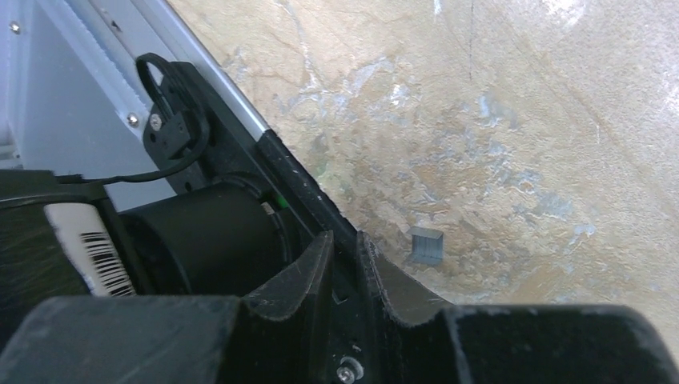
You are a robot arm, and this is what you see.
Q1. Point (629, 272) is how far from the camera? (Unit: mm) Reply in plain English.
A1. Somewhere near 111 mm.

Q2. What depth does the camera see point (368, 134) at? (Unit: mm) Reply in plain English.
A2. I'd say 148 mm.

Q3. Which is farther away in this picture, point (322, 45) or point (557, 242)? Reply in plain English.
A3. The more distant is point (322, 45).

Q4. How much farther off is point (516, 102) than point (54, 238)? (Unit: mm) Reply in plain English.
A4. About 30 mm further away.

